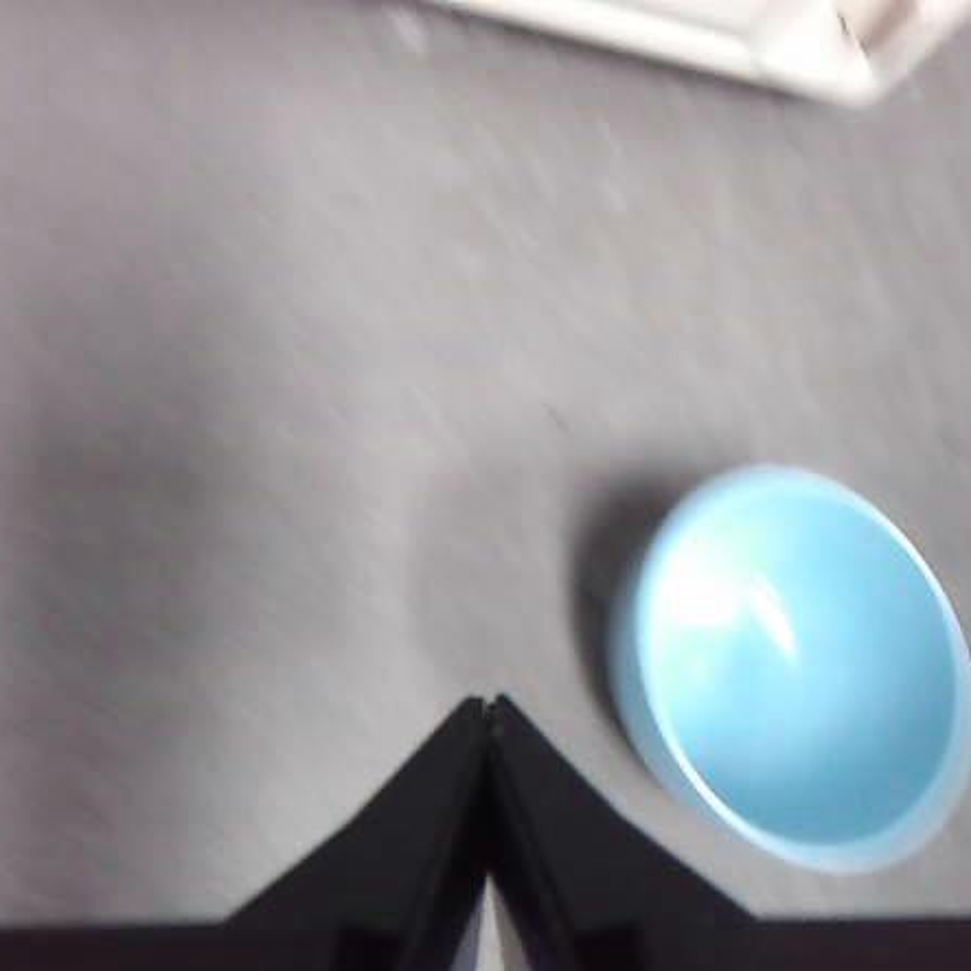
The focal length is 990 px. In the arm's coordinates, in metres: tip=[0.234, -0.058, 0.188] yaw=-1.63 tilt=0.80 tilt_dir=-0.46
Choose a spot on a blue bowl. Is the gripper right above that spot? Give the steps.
Blue bowl: pixel (792, 684)
Spot straight below the gripper: (256, 846)
Offset right in the image ≈ 0.182 m
Offset up in the image ≈ 0.057 m
Image right, in the arm's axes = (cos(yaw), sin(yaw)) = (cos(-1.63), sin(-1.63)) = (-0.059, -0.998)
Image up, in the arm's axes = (-sin(yaw), cos(yaw)) = (0.998, -0.059)
Move = offset right · image right + offset up · image up = 0.182 · (-0.059, -0.998) + 0.057 · (0.998, -0.059) = (0.046, -0.185) m
Target = tip + move = (0.234, -0.058) + (0.046, -0.185) = (0.280, -0.243) m
Distance to move = √(0.046² + (-0.185)²) = 0.191 m
Lined up (within 0.02 m)? 0.191 ≥ 0.02, so no
